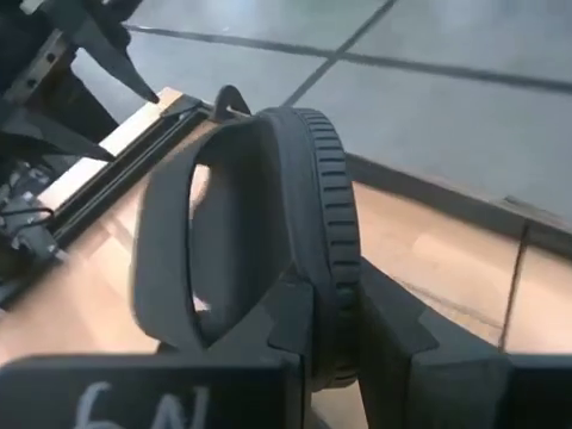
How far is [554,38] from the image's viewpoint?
1.591 meters

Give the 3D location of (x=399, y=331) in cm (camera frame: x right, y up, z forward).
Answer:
(2.0, -2.0, 6.6)

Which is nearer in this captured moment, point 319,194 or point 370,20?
point 319,194

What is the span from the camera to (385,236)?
1.260 feet

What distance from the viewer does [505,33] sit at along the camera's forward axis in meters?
1.719

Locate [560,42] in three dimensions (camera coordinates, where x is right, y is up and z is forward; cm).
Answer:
(115.8, 72.6, 157.2)

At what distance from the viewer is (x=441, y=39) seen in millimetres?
1847

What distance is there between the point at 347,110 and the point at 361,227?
4.871 ft

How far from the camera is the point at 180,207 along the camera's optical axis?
137mm

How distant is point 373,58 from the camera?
1.945 meters

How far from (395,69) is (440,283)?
1.732m

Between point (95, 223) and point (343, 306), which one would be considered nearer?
point (343, 306)

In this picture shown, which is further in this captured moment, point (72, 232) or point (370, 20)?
point (370, 20)

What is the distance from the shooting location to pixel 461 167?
1378mm

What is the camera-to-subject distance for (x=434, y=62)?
1.767m

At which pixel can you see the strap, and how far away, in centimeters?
[166,238], 14.0 centimeters

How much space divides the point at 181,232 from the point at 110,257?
43.7 centimetres

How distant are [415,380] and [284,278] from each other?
1.41 inches
